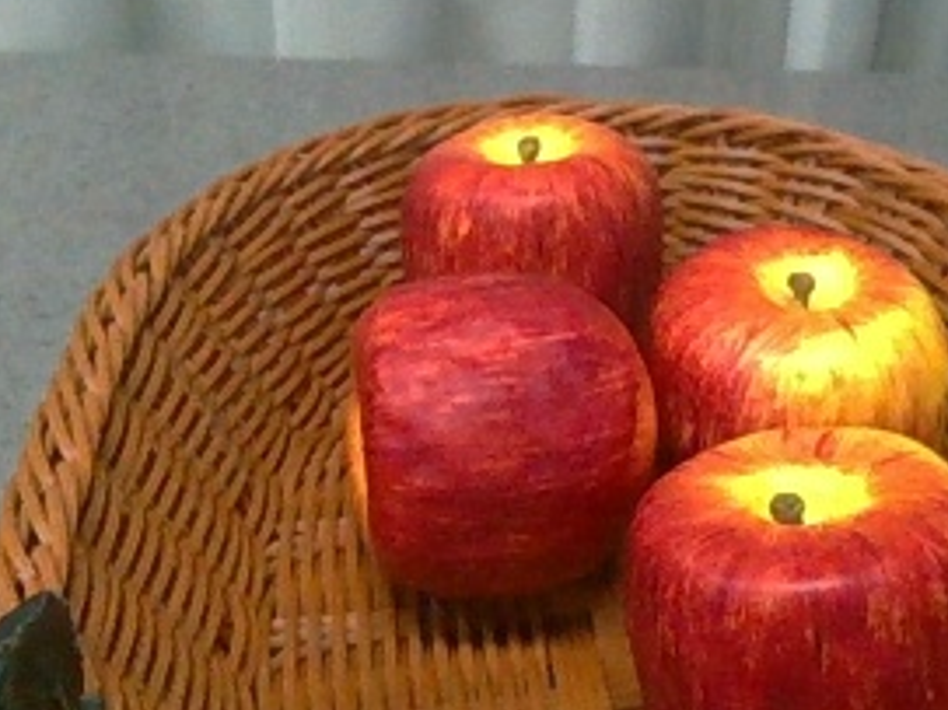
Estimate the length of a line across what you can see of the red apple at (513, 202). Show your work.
Real span: about 6.5 cm
Opposite edges: (411, 177), (659, 239)
Span in the image = sqrt((659 - 411)^2 + (239 - 177)^2) = 256 px
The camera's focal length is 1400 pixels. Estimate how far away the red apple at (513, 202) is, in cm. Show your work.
Depth = focal length * real span / span in the image = 1400 * 6.5 / 256 = 35.5 cm
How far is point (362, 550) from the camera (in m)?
0.33
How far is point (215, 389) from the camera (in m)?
0.34
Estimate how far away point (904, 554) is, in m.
0.23
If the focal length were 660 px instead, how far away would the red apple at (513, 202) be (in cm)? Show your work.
Depth = focal length * real span / span in the image = 660 * 6.5 / 256 = 16.8 cm
